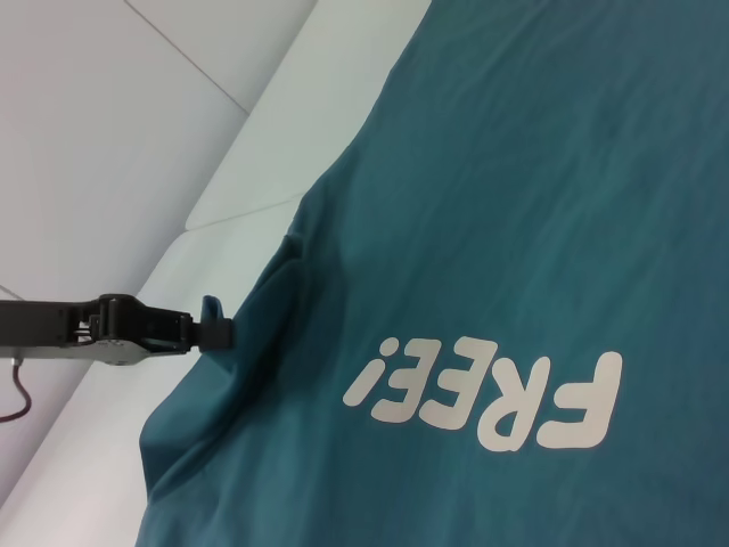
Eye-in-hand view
Given pixel (40,160) and pixel (353,402), return the one farther from the camera. Reply in plain English.
My answer is pixel (40,160).
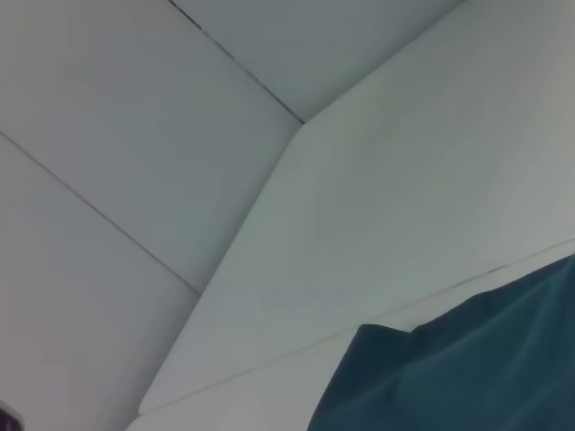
Given the shirt near (513,396) and pixel (188,346), return the one farther from the camera. Reply in plain English.
My answer is pixel (188,346).
